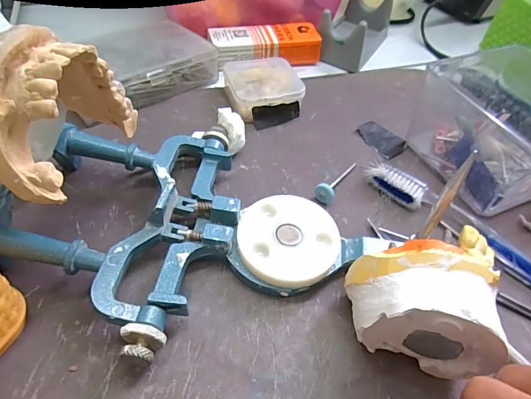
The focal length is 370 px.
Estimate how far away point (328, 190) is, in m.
0.24
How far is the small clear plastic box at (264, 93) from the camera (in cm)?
29.8
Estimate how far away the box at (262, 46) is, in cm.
34.0
